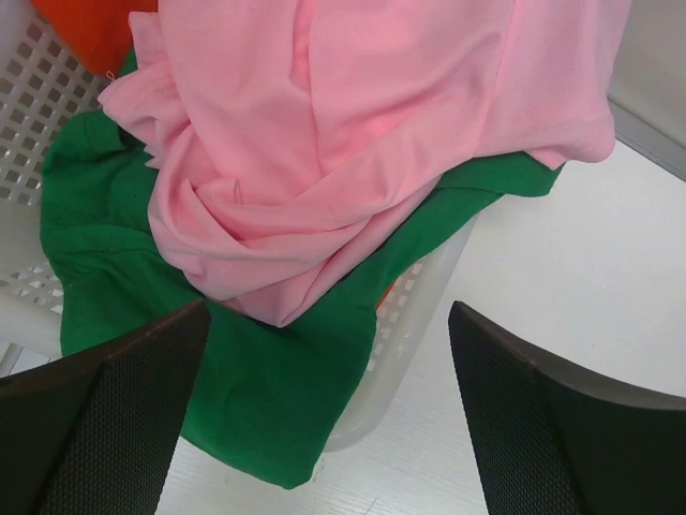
Q1. Of pixel (546,392) and pixel (422,175), is the latter farther from the camera?
A1. yes

Q2. Could you check which is nearer to the camera, pixel (417,83) or pixel (537,398)? Reply in plain English.
A2. Looking at pixel (417,83) and pixel (537,398), the camera sits closer to pixel (537,398).

Q3. Assess if pixel (41,307) is at a larger distance from the camera than pixel (537,457).
A3. yes

Q4. From where this photo was taken, how far away is pixel (286,458), in centimeters? Reply in plain English.
A4. From the look of it, pixel (286,458) is 21.3cm from the camera.

Q5. How far do you reckon pixel (537,457) is from pixel (422,175), in centimeters? Reply in plain English.
A5. The straight-line distance between pixel (537,457) and pixel (422,175) is 15.8cm.

Q6. What distance separates pixel (417,83) from pixel (546,392), in centimeters? Reply in plain English.
A6. As the crow flies, pixel (417,83) to pixel (546,392) is 17.8cm.

